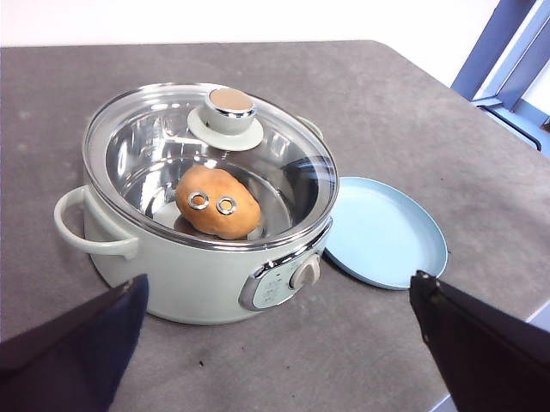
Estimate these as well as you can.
How far to go forward till I'm level with the orange-brown potato at (217, 201)? (in centimeters) A rough figure will do.

24

How far must the jaws travel forward to reach the level of the steamer at (207, 248)? (in centimeters) A rough figure will do.

15

Sighting down the gripper, is the steamer at (207, 248) within 5 centimetres of that line? Return a boolean.

False

Left or right: where is the orange-brown potato at (217, 201) relative to the jaws?

left

